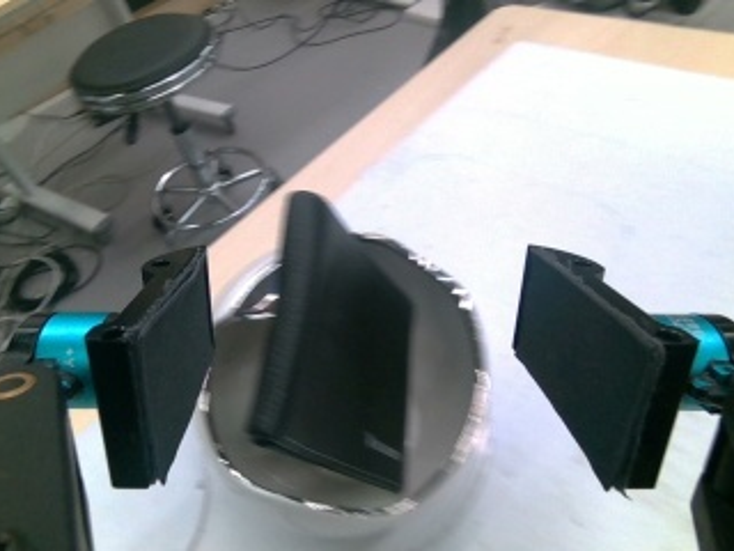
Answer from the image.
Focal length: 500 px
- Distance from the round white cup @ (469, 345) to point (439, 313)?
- 0.027 m.
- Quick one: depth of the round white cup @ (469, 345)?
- 0.233 m.
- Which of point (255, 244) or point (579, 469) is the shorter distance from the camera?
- Point (579, 469).
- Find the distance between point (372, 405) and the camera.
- 0.219 m.
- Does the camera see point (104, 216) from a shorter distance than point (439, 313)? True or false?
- False.
